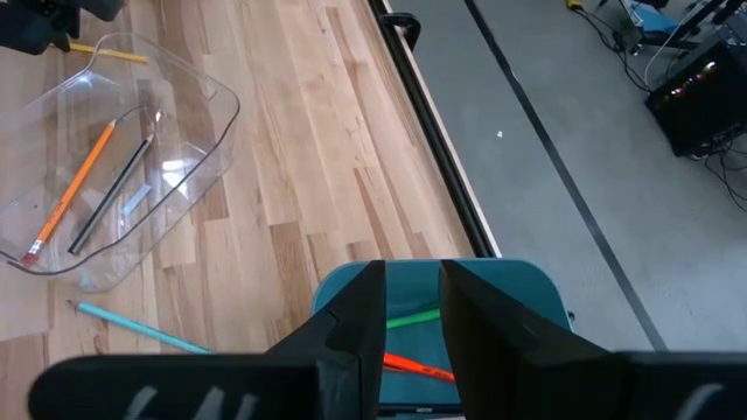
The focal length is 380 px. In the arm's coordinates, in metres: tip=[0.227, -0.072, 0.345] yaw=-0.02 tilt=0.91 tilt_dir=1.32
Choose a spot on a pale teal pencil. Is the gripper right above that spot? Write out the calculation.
Pale teal pencil: at (91, 309)
Spot straight below the gripper: (299, 385)
Offset right in the image ≈ -0.216 m
Offset up in the image ≈ 0.064 m
Image right, in the arm's axes = (cos(yaw), sin(yaw)) = (cos(-0.02), sin(-0.02)) = (1.000, -0.020)
Image up, in the arm's axes = (-sin(yaw), cos(yaw)) = (0.020, 1.000)
Move = offset right × image right + offset up × image up = -0.216 × (1.000, -0.020) + 0.064 × (0.020, 1.000) = (-0.215, 0.068) m
New position = tip + move = (0.227, -0.072) + (-0.215, 0.068) = (0.012, -0.004) m
Length of the move = √((-0.215)² + 0.068²) = 0.225 m
Lined up (within 0.02 m)? 0.225 ≥ 0.02, so no
